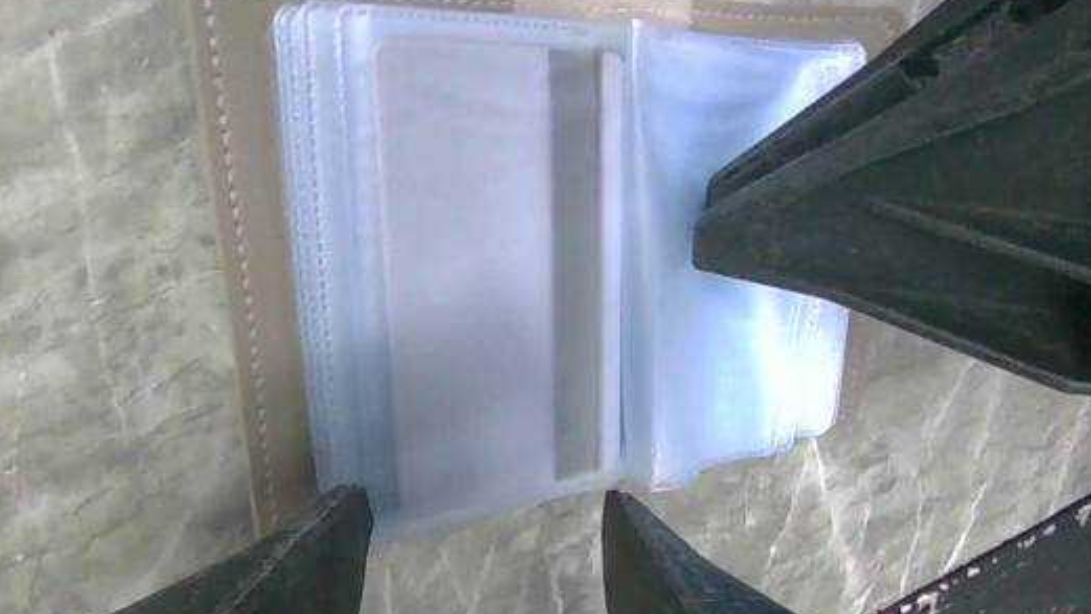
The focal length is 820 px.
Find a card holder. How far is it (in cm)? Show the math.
Position in the image: (514, 334)
Edge pixels: (539, 500), (569, 19)
Size in pixels = √((569 - 539)² + (500 - 19)²) = 482 px
Actual size ≈ 9.8 cm
Distance from the camera = focal length · actual size / size in pixels = 820 · 9.8 / 482 = 16.7 cm
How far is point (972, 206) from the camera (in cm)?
14.0
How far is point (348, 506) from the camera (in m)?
0.14
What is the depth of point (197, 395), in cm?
15.1
